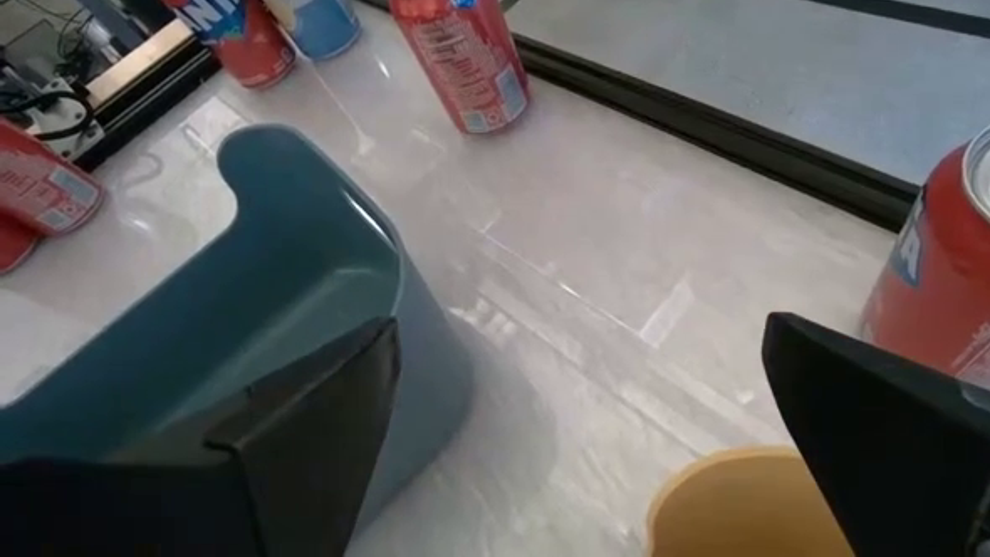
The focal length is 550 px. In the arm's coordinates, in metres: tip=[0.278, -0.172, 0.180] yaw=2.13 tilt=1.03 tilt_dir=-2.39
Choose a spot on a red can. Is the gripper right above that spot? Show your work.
Red can: pixel (989, 264)
Spot straight below the gripper: (676, 526)
Gap right in the image: about 0.111 m
Gap up in the image: about 0.046 m
Image right, in the arm's axes = (cos(yaw), sin(yaw)) = (cos(2.13), sin(2.13)) = (-0.531, 0.848)
Image up, in the arm's axes = (-sin(yaw), cos(yaw)) = (-0.848, -0.531)
Move = gap right * image right + gap up * image up = 0.111 * (-0.531, 0.848) + 0.046 * (-0.848, -0.531) = (-0.098, 0.070) m
Target = tip + move = (0.278, -0.172) + (-0.098, 0.070) = (0.180, -0.102) m
Length of the move = sqrt((-0.098)^2 + 0.070^2) = 0.120 m
Lined up (within 0.02 m)? 0.120 >= 0.02, so no
